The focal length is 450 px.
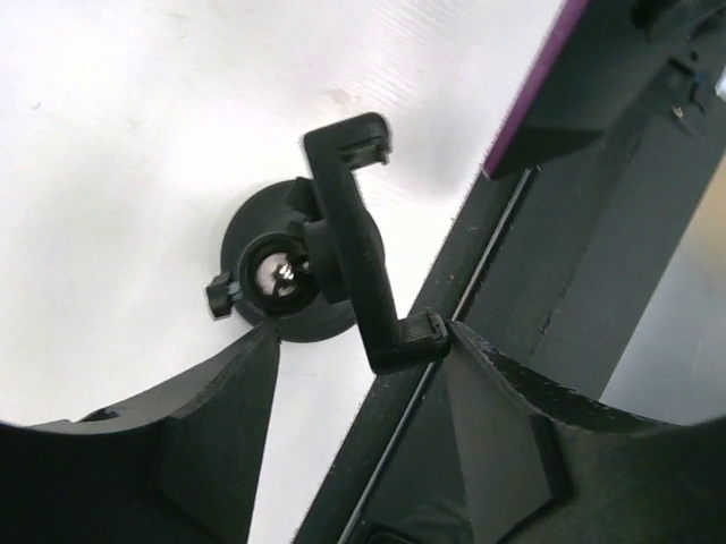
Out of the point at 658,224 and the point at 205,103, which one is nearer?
the point at 205,103

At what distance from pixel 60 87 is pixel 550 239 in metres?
0.354

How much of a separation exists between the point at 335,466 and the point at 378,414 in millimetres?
50

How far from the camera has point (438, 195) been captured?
1.061ft

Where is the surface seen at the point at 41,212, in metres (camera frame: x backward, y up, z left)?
(-0.291, 0.044, 0.214)

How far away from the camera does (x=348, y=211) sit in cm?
13.0

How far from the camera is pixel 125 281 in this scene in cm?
30.0

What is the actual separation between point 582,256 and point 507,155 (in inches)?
6.88

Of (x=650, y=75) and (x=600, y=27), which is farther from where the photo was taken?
(x=650, y=75)

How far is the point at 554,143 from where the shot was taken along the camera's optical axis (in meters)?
0.200

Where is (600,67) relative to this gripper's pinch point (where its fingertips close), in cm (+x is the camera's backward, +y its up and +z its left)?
(-1.5, 9.6, -8.9)

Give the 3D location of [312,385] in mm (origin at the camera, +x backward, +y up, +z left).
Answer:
(-321, -77, 38)

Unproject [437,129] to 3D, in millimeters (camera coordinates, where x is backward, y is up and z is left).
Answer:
(-320, 108, -52)

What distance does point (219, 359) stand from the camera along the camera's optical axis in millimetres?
106

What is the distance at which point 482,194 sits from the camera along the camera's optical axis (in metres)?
0.330

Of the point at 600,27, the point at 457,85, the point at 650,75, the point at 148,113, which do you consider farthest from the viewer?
the point at 457,85

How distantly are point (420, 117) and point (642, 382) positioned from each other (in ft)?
0.883

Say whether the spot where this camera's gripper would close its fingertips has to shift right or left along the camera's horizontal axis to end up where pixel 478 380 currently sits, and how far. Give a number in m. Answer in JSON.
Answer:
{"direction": "right", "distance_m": 0.028}

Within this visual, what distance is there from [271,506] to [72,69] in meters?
0.329

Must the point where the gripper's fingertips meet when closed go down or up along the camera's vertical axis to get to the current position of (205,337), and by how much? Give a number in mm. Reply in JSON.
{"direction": "down", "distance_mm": 23}

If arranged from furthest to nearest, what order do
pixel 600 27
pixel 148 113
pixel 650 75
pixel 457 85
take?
pixel 457 85 > pixel 148 113 > pixel 650 75 > pixel 600 27

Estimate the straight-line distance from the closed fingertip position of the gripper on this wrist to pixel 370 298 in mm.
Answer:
22

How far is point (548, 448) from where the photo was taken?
0.065 m

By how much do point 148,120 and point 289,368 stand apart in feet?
0.638

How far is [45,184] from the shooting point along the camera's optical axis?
0.290 m

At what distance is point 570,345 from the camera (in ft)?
1.108
